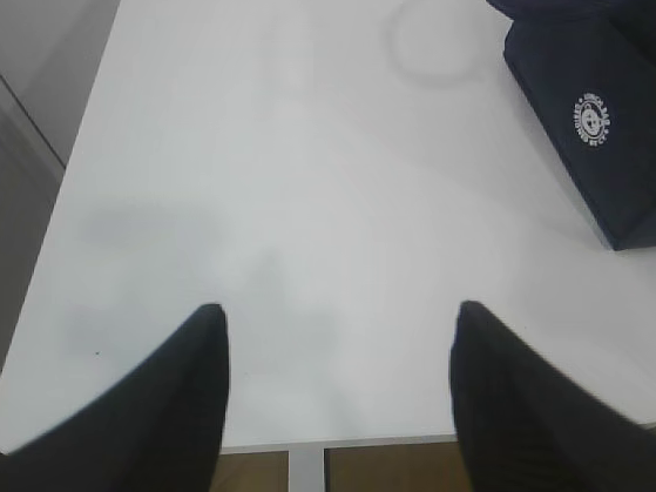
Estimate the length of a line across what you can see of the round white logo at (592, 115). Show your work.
Real size ≈ 3.4 cm
Opposite edges: (592, 93), (592, 146)
Size in the image = 146 - 93 = 53 px
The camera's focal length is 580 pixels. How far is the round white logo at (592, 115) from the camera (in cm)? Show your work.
Depth = focal length · real size / size in the image = 580 · 3.4 / 53 = 37.2 cm
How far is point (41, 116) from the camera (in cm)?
85.8
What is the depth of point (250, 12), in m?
0.581
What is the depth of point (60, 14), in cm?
73.1
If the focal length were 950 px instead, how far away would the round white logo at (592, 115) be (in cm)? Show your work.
Depth = focal length · real size / size in the image = 950 · 3.4 / 53 = 60.9 cm
